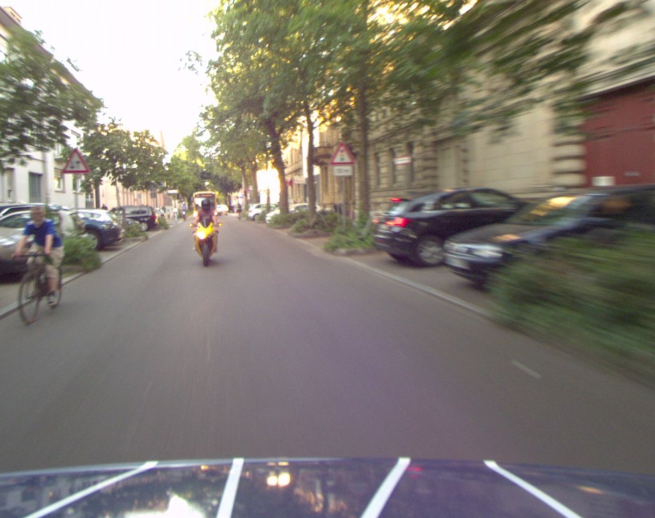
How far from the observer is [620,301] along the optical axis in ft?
17.2

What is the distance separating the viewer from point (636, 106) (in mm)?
12927

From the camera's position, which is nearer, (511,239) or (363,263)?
(511,239)

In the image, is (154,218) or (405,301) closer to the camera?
(405,301)

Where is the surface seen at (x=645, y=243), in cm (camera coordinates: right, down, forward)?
(348, -23, 632)

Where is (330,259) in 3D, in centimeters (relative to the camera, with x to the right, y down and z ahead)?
(-6, -4, 1400)

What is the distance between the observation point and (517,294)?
6098 mm

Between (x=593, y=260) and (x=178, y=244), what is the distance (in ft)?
52.8

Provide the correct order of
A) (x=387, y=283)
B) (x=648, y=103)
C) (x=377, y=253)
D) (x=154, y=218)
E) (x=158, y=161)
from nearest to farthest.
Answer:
(x=387, y=283)
(x=377, y=253)
(x=648, y=103)
(x=154, y=218)
(x=158, y=161)

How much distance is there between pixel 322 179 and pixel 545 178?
29743 mm

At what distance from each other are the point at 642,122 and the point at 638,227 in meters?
6.62

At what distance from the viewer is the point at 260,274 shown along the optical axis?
11.1m

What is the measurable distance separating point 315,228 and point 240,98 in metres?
6.41

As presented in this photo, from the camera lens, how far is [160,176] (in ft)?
106

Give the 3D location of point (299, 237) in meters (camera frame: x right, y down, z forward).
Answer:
(-1.36, -0.95, 20.76)

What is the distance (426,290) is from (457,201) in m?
3.71

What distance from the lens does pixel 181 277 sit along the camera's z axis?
11016mm

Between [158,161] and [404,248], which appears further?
[158,161]

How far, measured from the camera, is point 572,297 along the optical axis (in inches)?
223

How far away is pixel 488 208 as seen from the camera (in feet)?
41.5

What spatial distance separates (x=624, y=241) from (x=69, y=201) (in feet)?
105

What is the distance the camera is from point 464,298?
825 cm

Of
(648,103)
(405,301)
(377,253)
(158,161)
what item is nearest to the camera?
(405,301)
